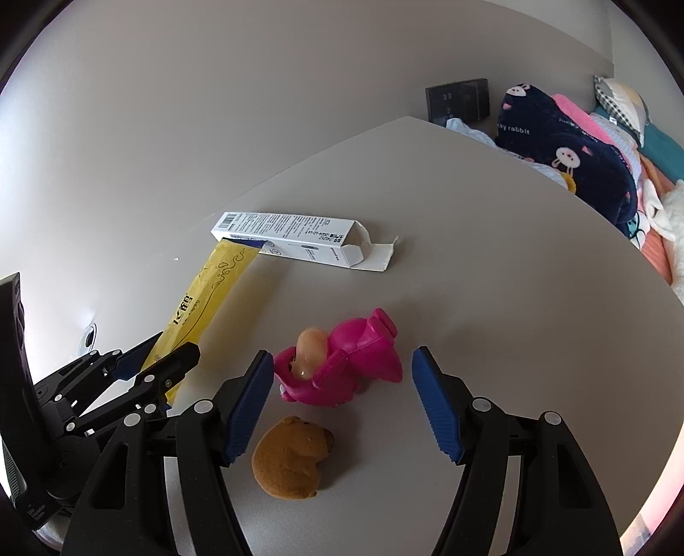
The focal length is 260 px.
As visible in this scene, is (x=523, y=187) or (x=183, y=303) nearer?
(x=183, y=303)

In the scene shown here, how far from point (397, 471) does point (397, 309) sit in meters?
0.096

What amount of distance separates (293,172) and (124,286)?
0.278 meters

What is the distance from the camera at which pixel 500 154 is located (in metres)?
0.228

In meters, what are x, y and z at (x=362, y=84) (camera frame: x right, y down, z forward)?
(0.027, -0.263, 0.264)

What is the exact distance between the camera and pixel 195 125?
0.687 ft

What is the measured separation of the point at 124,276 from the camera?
0.266 meters

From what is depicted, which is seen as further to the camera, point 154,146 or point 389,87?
point 389,87

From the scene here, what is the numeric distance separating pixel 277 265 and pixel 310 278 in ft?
0.117

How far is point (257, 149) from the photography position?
0.268 metres

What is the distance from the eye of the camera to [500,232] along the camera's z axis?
0.565ft

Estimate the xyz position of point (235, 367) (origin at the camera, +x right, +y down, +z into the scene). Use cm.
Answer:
(-7.3, 5.5, 16.6)

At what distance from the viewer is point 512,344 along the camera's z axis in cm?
12.8

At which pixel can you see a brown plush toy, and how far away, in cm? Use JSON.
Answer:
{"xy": [290, 459], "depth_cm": 10.1}

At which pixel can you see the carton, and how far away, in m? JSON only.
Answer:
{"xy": [296, 237], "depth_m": 0.181}

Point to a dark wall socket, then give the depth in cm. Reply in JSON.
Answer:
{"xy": [458, 100], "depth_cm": 33.2}

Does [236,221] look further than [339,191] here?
No

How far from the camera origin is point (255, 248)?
0.189 m

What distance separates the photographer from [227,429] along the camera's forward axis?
66 mm

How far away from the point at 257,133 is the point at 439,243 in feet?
0.769
